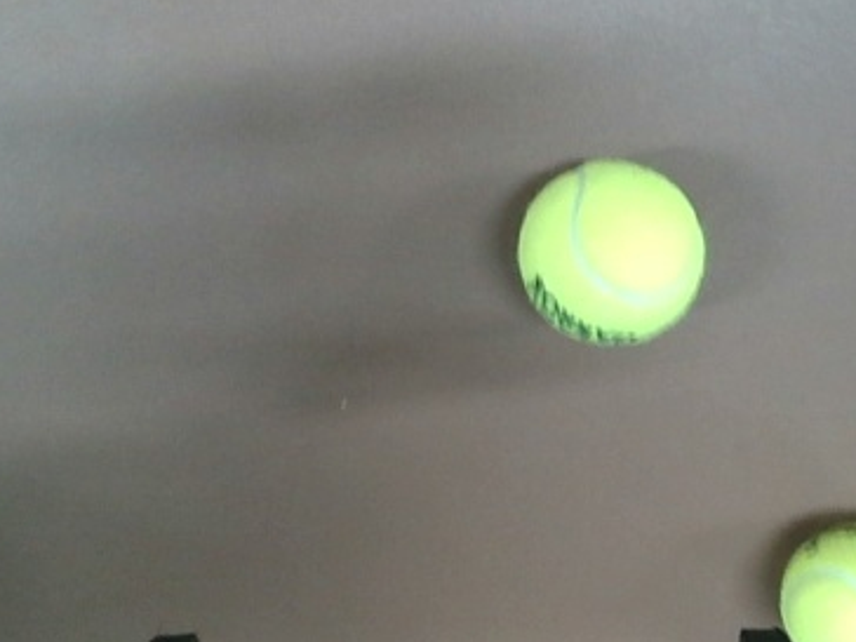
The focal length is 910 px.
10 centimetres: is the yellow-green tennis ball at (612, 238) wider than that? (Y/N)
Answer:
N
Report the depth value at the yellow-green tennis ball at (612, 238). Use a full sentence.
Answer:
From where the picture was taken, the yellow-green tennis ball at (612, 238) is about 31.3 centimetres away.
